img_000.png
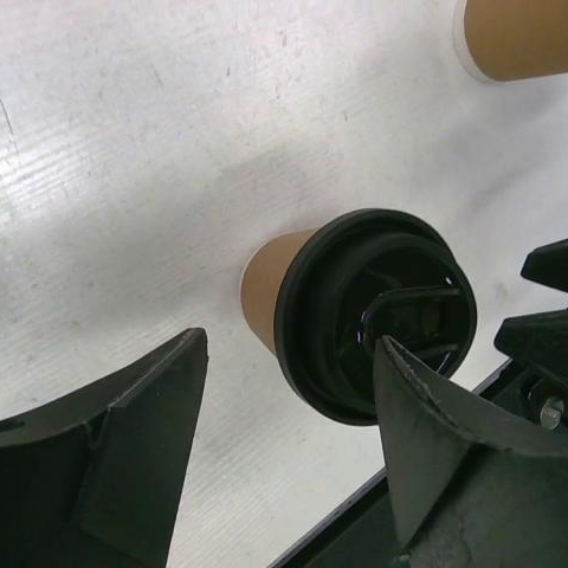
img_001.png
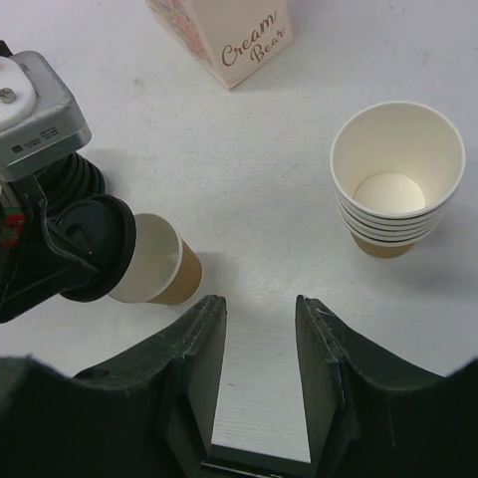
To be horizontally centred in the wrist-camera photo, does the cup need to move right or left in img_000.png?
left
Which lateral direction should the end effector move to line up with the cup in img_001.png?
left
